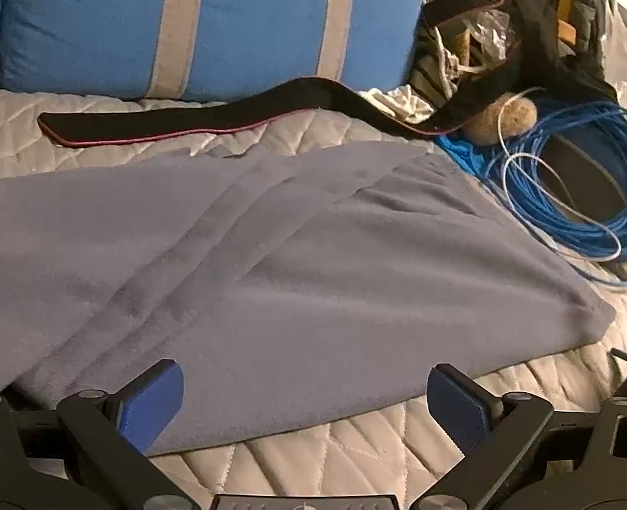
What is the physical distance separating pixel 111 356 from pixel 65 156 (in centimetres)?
23.4

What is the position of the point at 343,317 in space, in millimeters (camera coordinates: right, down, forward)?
(18, 38, 284)

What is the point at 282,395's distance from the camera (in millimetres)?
225

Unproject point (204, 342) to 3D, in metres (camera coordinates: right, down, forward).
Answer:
(-0.056, 0.045, 0.234)

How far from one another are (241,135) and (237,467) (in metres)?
0.37

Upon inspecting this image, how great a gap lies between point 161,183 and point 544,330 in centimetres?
31.1

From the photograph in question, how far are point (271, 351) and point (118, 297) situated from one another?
0.09 m

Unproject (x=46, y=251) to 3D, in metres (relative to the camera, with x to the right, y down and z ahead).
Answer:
(-0.142, -0.002, 0.222)

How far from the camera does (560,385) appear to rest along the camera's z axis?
31.3 cm

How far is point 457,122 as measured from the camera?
674 mm

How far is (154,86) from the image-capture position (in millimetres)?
481

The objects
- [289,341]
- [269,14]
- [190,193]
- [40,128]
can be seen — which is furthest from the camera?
[269,14]

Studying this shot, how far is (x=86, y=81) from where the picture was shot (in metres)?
0.43

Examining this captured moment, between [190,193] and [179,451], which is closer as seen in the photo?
[179,451]

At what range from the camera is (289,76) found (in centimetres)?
56.6

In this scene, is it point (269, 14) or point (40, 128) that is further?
point (269, 14)

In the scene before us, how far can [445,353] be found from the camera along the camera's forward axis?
286 millimetres

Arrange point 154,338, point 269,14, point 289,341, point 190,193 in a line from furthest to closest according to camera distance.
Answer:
1. point 269,14
2. point 190,193
3. point 289,341
4. point 154,338

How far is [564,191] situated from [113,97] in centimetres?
64.9

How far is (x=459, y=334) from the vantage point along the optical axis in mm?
303

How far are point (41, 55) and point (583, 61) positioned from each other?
840 mm

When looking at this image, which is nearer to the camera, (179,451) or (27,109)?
(179,451)

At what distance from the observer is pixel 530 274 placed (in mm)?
390
